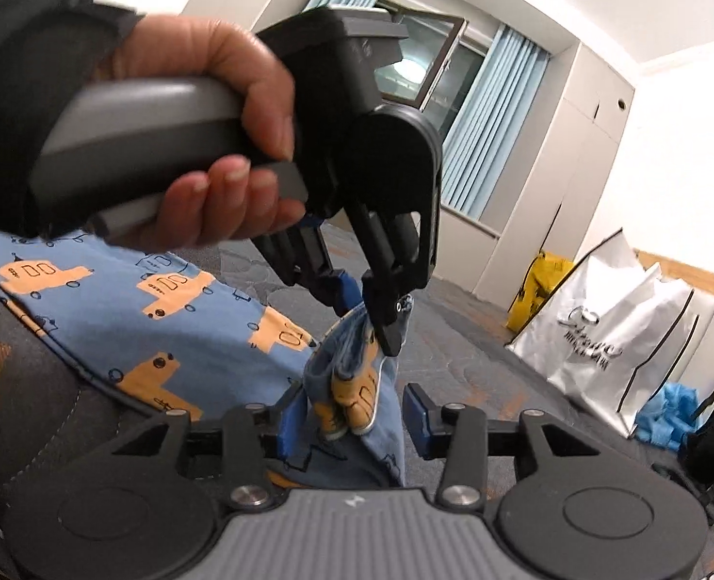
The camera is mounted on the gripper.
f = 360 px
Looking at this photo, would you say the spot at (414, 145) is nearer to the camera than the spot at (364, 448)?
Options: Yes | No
Yes

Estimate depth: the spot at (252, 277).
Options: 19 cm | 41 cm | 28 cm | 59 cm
41 cm

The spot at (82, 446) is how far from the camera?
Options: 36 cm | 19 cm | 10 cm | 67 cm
10 cm

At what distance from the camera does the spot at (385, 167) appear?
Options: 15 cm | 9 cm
15 cm

